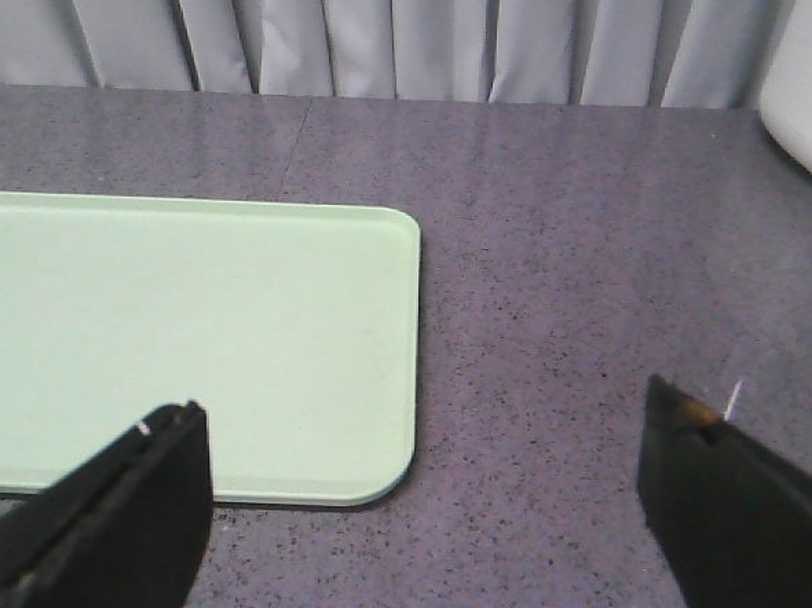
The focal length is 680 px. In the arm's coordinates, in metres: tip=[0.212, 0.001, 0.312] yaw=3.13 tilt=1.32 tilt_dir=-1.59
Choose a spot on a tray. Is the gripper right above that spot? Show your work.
Tray: pixel (269, 312)
Where the gripper would land: below the image
Error right in the image ≈ -0.096 m
Error up in the image ≈ 0.268 m
Image right, in the arm's axes = (cos(yaw), sin(yaw)) = (cos(3.13), sin(3.13)) = (-1.000, 0.012)
Image up, in the arm's axes = (-sin(yaw), cos(yaw)) = (-0.012, -1.000)
Move = error right × image right + error up × image up = -0.096 × (-1.000, 0.012) + 0.268 × (-0.012, -1.000) = (0.093, -0.269) m
Target = tip + move = (0.212, 0.001) + (0.093, -0.269) = (0.305, -0.268) m
Distance to move = √(0.093² + (-0.269)²) = 0.285 m
Lined up (within 0.02 m)? 0.285 ≥ 0.02, so no
